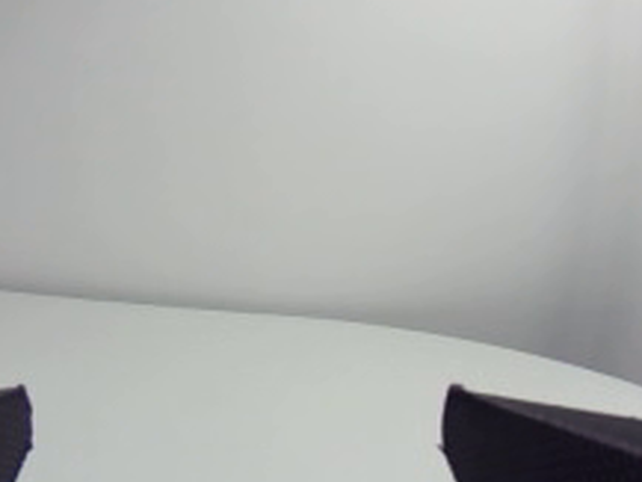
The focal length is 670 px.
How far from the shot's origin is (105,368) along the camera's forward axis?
585 mm

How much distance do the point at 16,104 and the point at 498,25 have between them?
595 mm

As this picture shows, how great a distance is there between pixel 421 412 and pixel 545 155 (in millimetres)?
420

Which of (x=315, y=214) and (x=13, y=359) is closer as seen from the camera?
(x=13, y=359)

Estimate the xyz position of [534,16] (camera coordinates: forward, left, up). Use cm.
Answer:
(79.6, -27.6, 28.3)

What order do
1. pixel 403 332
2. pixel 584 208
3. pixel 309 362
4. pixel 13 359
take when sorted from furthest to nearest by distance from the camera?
pixel 584 208 → pixel 403 332 → pixel 309 362 → pixel 13 359

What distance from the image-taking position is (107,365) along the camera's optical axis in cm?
59.1

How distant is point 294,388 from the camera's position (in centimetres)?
60.1

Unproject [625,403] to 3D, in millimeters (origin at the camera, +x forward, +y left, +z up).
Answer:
(632, -317, -166)

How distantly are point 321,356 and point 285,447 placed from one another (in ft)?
0.675

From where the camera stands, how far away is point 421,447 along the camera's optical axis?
512 mm

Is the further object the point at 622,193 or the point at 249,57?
the point at 622,193

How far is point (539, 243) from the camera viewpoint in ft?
2.830

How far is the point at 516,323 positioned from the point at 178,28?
1.887ft

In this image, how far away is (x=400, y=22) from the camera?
77.3 cm

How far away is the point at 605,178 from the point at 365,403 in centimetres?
49.5

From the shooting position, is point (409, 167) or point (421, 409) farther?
point (409, 167)

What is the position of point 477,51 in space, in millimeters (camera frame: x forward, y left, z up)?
(795, -197, 232)

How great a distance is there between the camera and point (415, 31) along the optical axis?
778 millimetres

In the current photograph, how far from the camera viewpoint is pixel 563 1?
2.617 ft

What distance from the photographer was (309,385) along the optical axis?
611 millimetres

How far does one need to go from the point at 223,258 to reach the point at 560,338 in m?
0.479

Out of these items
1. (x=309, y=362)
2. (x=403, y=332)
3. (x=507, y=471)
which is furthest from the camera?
(x=403, y=332)
